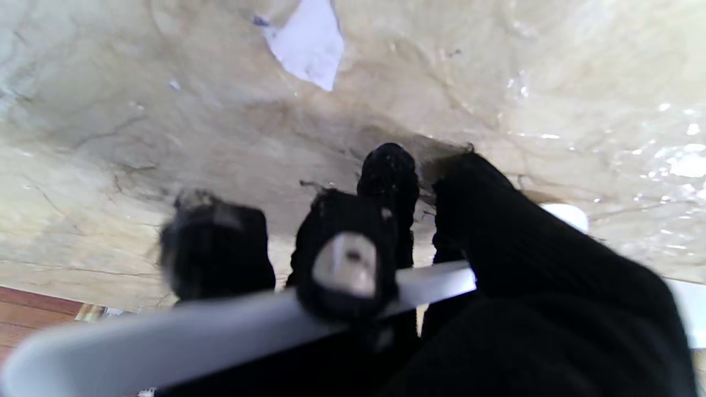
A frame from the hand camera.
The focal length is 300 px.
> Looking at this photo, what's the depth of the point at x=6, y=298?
Its depth is about 18.1 in.
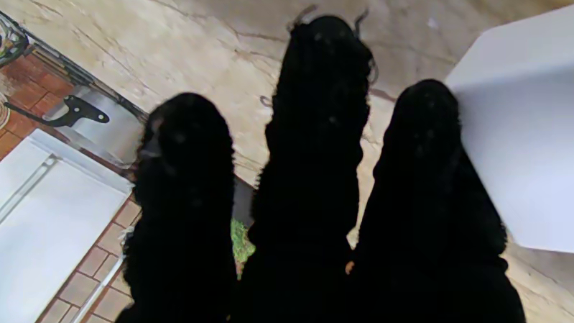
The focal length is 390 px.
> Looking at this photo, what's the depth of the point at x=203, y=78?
Its depth is about 9.8 in.
